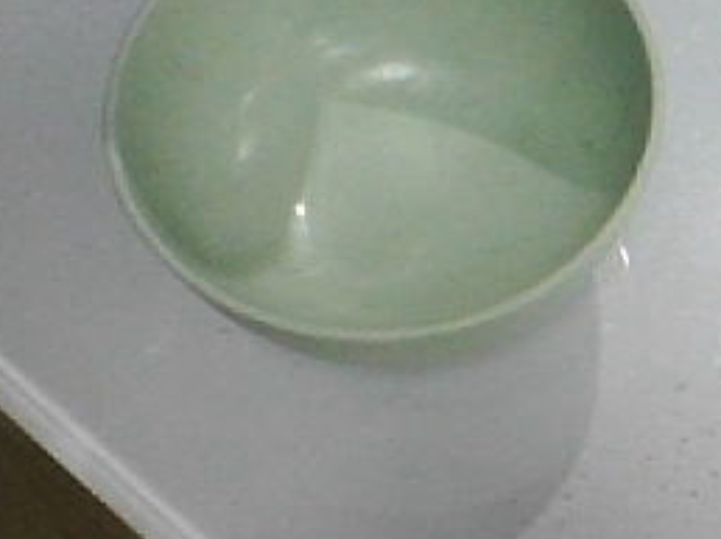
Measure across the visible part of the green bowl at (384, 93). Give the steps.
Physical span ≈ 12.9 cm
Edge pixels: (107, 114), (652, 114)
Span in pixels = 652 - 107 = 545 px
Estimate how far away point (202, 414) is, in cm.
36.1
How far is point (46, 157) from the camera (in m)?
0.396
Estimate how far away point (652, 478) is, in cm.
35.1
